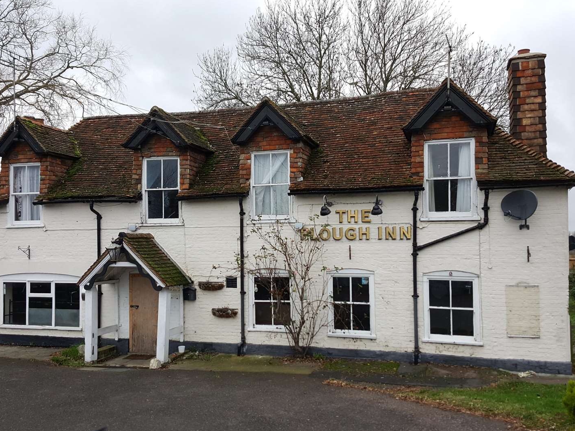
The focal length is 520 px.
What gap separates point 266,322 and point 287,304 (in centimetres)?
76

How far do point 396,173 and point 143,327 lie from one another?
7746mm

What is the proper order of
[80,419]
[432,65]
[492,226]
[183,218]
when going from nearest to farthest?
[80,419]
[492,226]
[183,218]
[432,65]

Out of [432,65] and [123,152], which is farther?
[432,65]

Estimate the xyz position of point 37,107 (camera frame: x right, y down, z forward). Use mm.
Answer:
(-11541, -4996, 23984)

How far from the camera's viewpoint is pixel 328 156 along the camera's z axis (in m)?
13.7

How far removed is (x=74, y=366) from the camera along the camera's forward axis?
12.8 m

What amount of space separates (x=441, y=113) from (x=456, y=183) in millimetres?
1661

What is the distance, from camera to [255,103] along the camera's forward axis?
1024 inches

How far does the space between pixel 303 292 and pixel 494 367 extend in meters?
4.59

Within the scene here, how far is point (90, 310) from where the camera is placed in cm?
1295

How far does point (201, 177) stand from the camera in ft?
46.6

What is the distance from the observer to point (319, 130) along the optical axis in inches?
579

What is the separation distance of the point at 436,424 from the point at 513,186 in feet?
18.7

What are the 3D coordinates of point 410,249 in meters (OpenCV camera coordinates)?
(2.87, 0.80, 12.10)

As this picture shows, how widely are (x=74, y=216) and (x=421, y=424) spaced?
10.9 m

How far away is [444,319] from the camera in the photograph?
12.0m

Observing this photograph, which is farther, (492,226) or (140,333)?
(140,333)

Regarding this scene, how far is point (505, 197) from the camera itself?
11.3 m

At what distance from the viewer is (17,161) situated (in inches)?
597

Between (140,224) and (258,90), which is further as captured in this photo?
(258,90)

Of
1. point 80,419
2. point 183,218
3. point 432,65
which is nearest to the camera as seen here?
point 80,419

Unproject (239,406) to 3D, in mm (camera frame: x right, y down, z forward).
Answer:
(-856, 3397, 9229)
